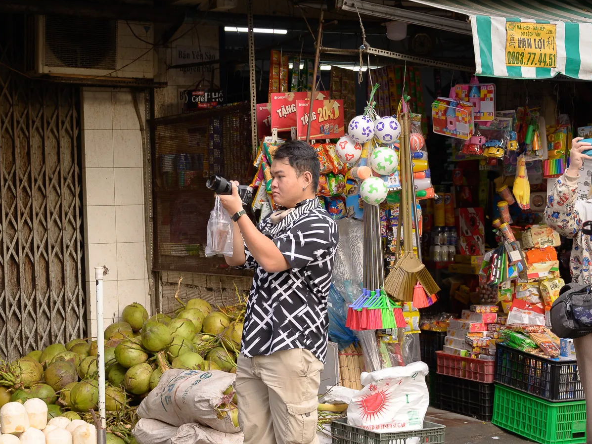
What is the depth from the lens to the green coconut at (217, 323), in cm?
700.4
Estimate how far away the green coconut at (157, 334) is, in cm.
667.6
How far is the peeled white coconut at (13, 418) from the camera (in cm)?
546.5
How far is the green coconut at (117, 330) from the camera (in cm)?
747.7
